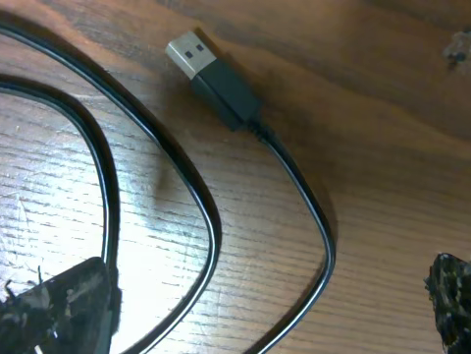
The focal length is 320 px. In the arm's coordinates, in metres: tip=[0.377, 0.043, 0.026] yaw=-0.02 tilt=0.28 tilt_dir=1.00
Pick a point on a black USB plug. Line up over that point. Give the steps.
Black USB plug: pixel (219, 85)
Going straight down, the gripper lands at: (250, 245)
Gap right in the image ≈ -0.011 m
Gap up in the image ≈ 0.062 m
Image right, in the arm's axes = (cos(yaw), sin(yaw)) = (cos(-0.02), sin(-0.02)) = (1.000, -0.020)
Image up, in the arm's axes = (-sin(yaw), cos(yaw)) = (0.020, 1.000)
Move = gap right · image right + gap up · image up = -0.011 · (1.000, -0.020) + 0.062 · (0.020, 1.000) = (-0.010, 0.062) m
Target = tip + move = (0.377, 0.043) + (-0.010, 0.062) = (0.367, 0.105) m
Length of the move = √((-0.010)² + 0.062²) = 0.063 m
Already lined up (within 0.02 m)? 0.063 ≥ 0.02, so no
